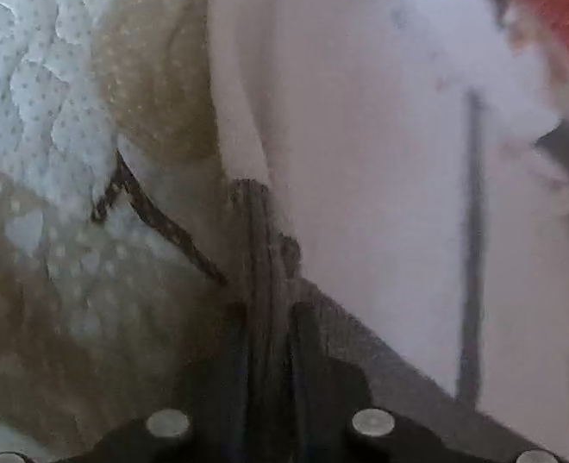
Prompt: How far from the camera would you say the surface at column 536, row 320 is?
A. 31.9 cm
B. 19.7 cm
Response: A

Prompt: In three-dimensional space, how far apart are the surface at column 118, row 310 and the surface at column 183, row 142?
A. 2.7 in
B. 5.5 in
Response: A

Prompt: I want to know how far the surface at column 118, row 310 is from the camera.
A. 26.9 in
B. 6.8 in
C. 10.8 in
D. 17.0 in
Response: B

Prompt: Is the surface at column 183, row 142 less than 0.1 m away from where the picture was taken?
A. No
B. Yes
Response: A

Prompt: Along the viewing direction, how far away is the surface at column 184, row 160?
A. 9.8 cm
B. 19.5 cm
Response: B

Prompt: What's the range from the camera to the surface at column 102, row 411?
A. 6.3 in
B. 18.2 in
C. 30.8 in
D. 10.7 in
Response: A

